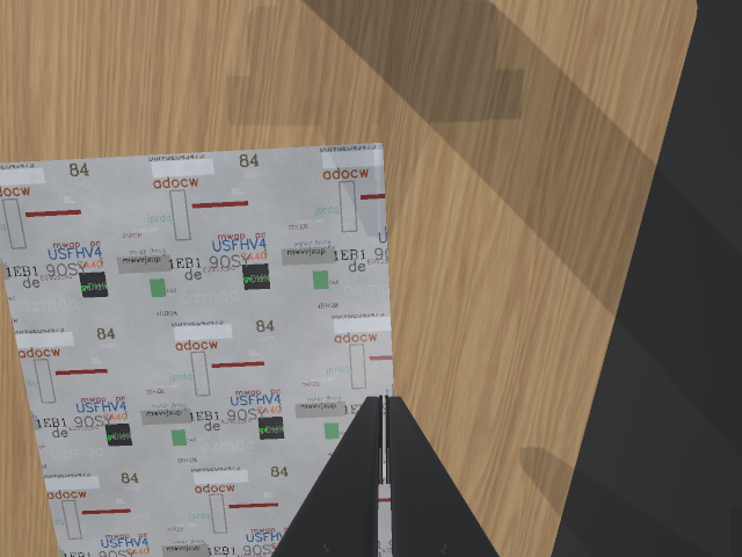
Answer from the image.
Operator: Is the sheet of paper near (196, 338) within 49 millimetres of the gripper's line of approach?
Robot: No
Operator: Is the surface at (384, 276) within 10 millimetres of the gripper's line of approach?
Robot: No
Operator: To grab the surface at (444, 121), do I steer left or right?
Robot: Should be right.
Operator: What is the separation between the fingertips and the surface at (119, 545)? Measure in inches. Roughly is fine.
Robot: 9 inches from the fingertips.
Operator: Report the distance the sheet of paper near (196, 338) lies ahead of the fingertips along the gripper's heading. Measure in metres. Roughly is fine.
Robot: The sheet of paper near (196, 338): 0.11 metres.
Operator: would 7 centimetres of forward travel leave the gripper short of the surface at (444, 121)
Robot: Yes
